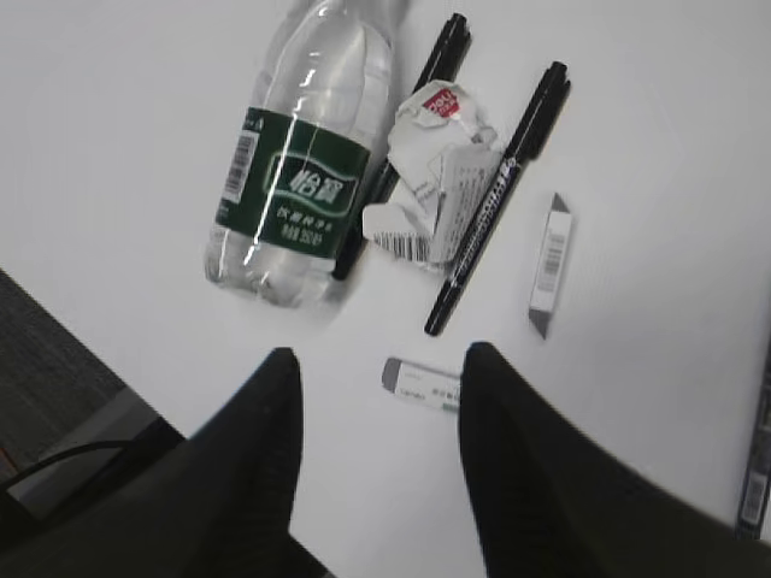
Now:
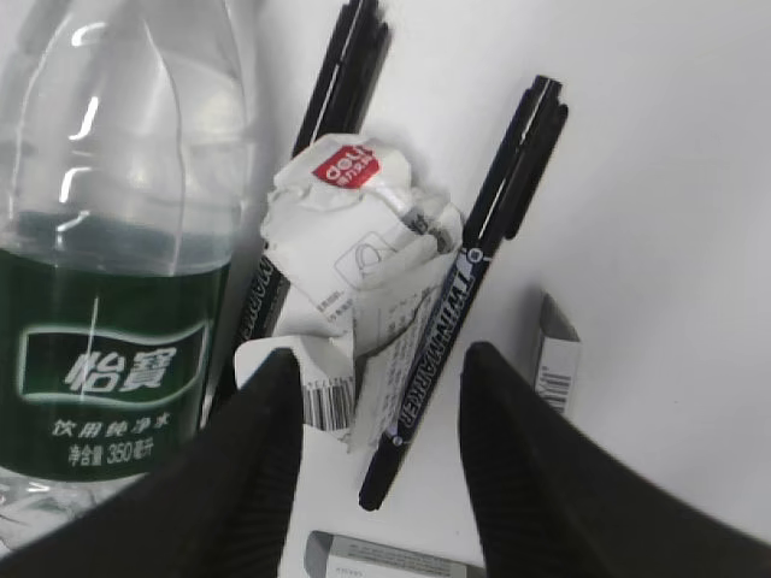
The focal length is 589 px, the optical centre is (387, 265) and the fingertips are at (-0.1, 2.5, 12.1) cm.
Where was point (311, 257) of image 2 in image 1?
[414, 157]
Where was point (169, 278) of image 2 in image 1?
[347, 140]
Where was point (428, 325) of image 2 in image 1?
[479, 207]
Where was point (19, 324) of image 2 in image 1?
[271, 151]
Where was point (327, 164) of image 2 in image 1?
[430, 100]
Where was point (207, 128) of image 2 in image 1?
[376, 63]
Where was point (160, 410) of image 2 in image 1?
[329, 219]
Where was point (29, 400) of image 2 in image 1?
[268, 193]
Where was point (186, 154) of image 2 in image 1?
[365, 72]
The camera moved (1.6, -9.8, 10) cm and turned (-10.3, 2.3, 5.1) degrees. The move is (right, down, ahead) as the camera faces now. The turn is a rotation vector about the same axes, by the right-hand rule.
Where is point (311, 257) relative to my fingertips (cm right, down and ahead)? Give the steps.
In image 1: (414, 157)
Lens distortion: small
With the camera's turn undone = (414, 157) rotated by (10.3, -2.3, -5.1) degrees = (376, 42)
Parallax in y = 42 − 257 = -215 px
Pixels from centre = 42 − 265 = -223 px
Depth = (focal length × move down − pixels from centre × move ahead) ÷ parallax = (589 × (-9.8) − (-223) × 10) ÷ (-215) = (-5772.2 − (-2230)) ÷ (-215) = -3542.2 ÷ (-215) = 16.5 cm
Right of the camera = (x − centre x) × depth ÷ focal length = (311 − 387) × 16.5 ÷ 589 = -2.1 cm
Down from the camera = (y − centre y) × depth ÷ focal length = (257 − 265) × 16.5 ÷ 589 = -0.2 cm
From the fingertips = (right, down, depth) − fingertips = (-2.1, -0.2, 16.5) − (-0.1, 2.5, 12.1) = (-2.0, -2.7, 4.4) cm
Between the fingers? no
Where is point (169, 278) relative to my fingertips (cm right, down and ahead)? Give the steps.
In image 1: (347, 140)
Lens distortion: small
With the camera's turn undone = (347, 140) rotated by (10.3, -2.3, -5.1) degrees = (304, 29)
Parallax in y = 29 − 278 = -249 px
Pixels from centre = 29 − 265 = -236 px
Depth = (focal length × move down − pixels from centre × move ahead) ÷ parallax = (589 × (-9.8) − (-236) × 10) ÷ (-249) = (-5772.2 − (-2360)) ÷ (-249) = -3412.2 ÷ (-249) = 13.7 cm
Right of the camera = (x − centre x) × depth ÷ focal length = (169 − 387) × 13.7 ÷ 589 = -5.1 cm
Down from the camera = (y − centre y) × depth ÷ focal length = (278 − 265) × 13.7 ÷ 589 = 0.3 cm
From the fingertips = (right, down, depth) − fingertips = (-5.1, 0.3, 13.7) − (-0.1, 2.5, 12.1) = (-5.0, -2.2, 1.6) cm
Between the fingers? no
